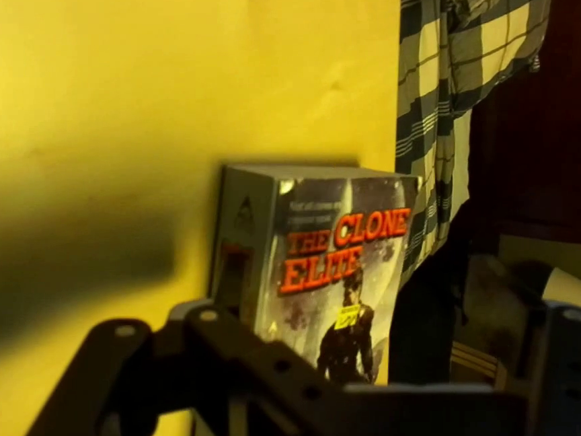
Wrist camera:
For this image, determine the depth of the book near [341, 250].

0.197 m.

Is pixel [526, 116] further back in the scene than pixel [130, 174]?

Yep.

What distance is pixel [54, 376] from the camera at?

0.142 m.

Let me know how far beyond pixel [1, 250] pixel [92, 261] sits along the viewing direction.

0.022 m.

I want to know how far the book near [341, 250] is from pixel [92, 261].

0.095 m.

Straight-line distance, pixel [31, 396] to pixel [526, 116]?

1.493 m.

